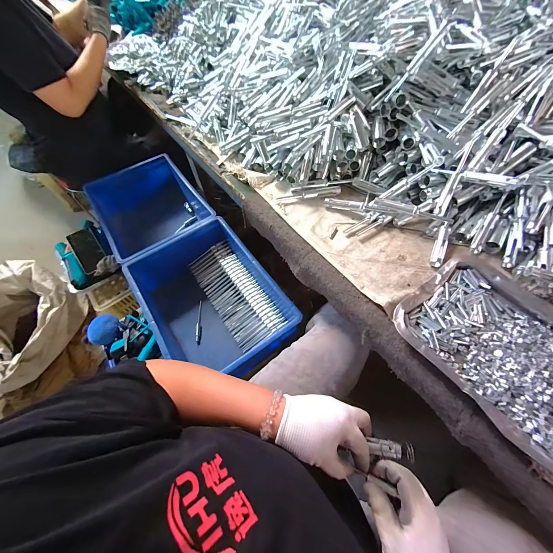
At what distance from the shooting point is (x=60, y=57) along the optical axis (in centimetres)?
78.2

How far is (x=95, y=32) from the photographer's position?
77.7 centimetres

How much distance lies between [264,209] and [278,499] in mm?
446

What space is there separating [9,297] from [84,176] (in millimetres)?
518

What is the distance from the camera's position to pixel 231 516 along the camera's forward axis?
199 millimetres

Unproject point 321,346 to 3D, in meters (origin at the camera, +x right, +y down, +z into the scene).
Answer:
(0.084, 0.130, 0.493)

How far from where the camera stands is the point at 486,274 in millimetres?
394

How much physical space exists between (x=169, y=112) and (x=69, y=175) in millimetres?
550

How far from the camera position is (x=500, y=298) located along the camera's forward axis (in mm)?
392

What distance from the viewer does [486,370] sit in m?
0.342

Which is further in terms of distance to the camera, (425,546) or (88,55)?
(88,55)

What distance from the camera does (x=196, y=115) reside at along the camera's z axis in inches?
26.56

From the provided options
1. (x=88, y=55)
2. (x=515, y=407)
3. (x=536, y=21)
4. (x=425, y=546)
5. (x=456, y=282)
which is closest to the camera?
(x=425, y=546)

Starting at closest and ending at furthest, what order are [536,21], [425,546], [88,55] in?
[425,546], [536,21], [88,55]

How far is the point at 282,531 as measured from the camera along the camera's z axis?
215mm

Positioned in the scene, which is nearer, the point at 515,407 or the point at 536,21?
the point at 515,407

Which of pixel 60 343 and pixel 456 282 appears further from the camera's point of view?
pixel 60 343

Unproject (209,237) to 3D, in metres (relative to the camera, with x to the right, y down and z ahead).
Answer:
(-0.197, -0.115, 0.780)

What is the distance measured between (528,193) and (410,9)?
1.343 ft

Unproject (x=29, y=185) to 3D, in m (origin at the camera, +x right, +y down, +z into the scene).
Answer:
(-1.309, -0.482, 1.396)

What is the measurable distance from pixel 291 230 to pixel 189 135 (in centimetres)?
40.9

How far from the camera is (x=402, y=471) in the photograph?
31.7 centimetres

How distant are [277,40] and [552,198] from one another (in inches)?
25.40
